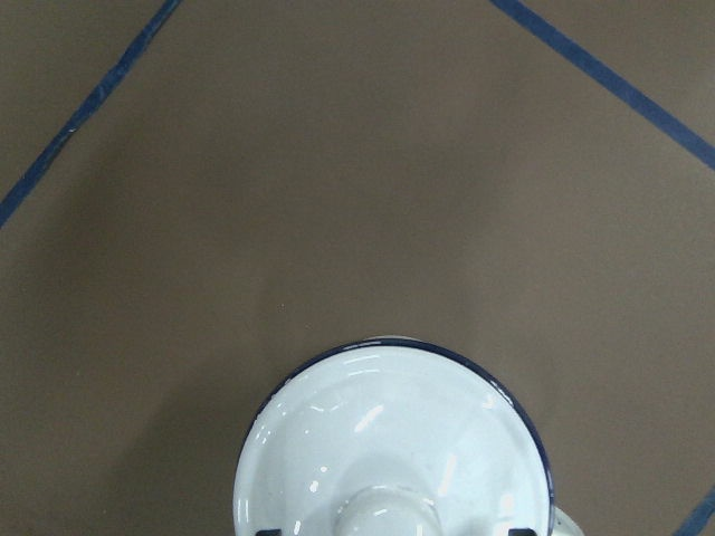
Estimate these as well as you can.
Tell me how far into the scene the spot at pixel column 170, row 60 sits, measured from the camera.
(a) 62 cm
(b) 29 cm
(b)

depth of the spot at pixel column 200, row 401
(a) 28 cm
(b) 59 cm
(a)

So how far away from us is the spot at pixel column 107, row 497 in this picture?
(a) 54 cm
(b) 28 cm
(b)

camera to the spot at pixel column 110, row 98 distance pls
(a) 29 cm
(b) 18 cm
(a)

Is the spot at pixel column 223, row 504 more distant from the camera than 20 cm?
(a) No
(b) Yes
(b)

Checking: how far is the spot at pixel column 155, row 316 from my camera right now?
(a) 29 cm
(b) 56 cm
(a)

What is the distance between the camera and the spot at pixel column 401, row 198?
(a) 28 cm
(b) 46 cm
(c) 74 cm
(a)

